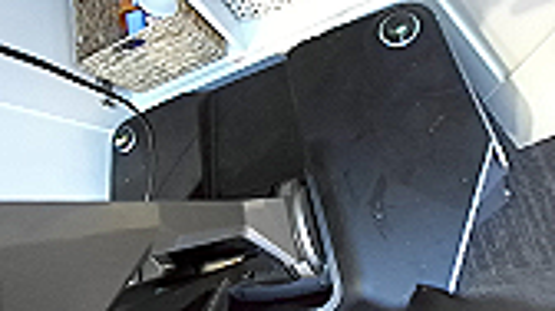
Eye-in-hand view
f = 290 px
Q: How far off is point <173, 18> from whoever took this picture?
Options: 0.220 m | 0.586 m | 0.359 m | 0.134 m
A: 0.586 m
Q: what is distance of point <384, 229> to the camera
Options: 0.234 m | 0.373 m
A: 0.373 m
Q: Which sits in front relative to the camera, point <203, 124> or point <431, 186>?
Options: point <431, 186> | point <203, 124>
A: point <431, 186>
Q: Need to know the nearer one: point <507, 289> or point <328, 276>.
Options: point <328, 276> | point <507, 289>
A: point <328, 276>
Q: How far does point <431, 186> sit from point <203, 124>?
Options: 0.140 m | 0.235 m | 0.394 m
A: 0.394 m
Q: What is the depth value of point <467, 117>?
Options: 0.368 m | 0.703 m | 1.341 m | 2.558 m
A: 0.368 m
